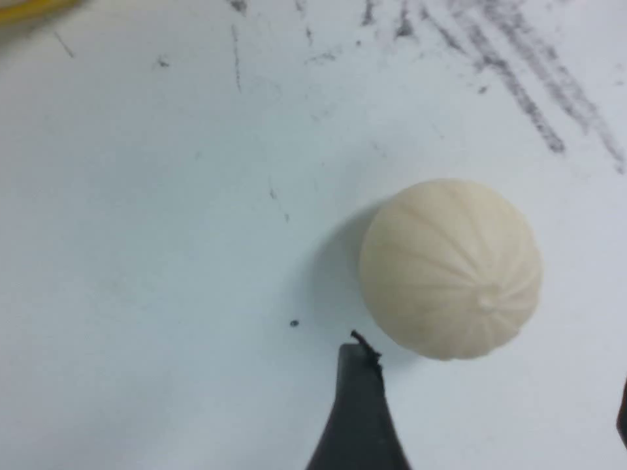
Depth to the spot at pixel (347, 360), please. [cm]
=> 11
Depth to the spot at pixel (249, 242), please. [cm]
=> 19
Depth to the spot at pixel (294, 178), please. [cm]
=> 18
